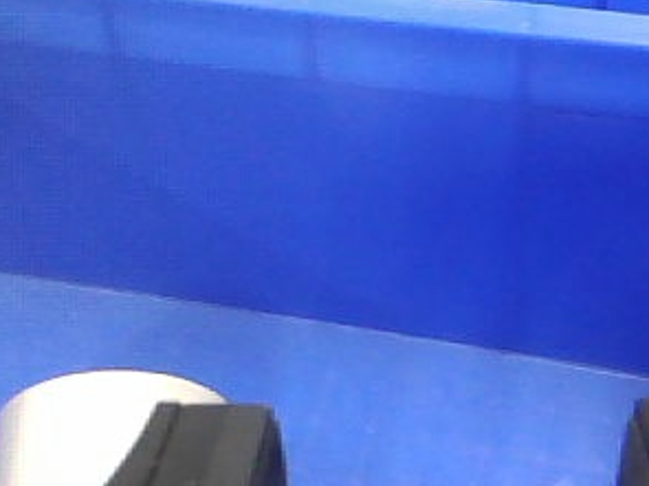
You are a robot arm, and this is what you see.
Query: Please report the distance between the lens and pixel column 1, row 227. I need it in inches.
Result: That's 18.2 inches.
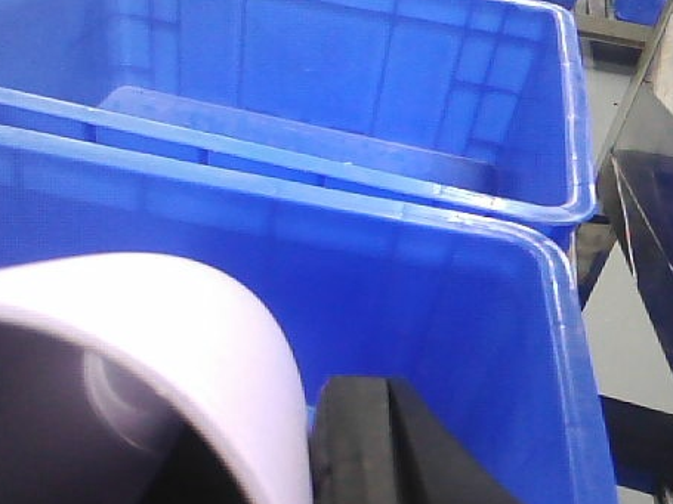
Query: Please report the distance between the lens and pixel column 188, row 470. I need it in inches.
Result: That's 3.8 inches.
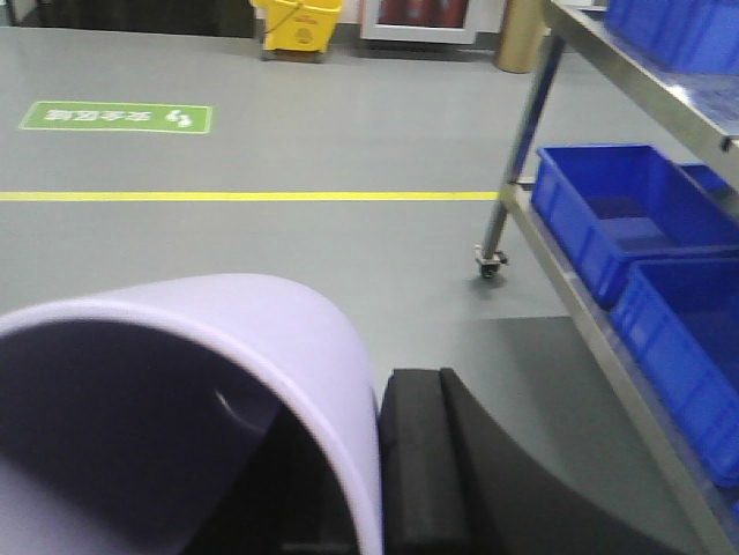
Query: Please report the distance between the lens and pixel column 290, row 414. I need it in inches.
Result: That's 4.2 inches.
